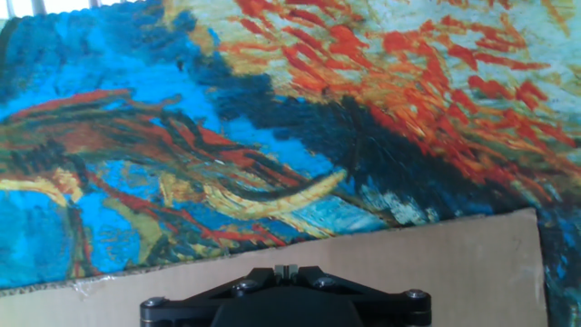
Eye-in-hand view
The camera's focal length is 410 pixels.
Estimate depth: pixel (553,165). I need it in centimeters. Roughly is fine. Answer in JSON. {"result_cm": 31}
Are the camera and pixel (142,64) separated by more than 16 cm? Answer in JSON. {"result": true}
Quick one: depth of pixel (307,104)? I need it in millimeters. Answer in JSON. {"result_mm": 297}
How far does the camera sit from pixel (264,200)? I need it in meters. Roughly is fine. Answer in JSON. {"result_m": 0.31}
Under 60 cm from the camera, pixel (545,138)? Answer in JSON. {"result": true}
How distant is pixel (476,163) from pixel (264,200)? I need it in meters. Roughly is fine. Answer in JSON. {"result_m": 0.16}
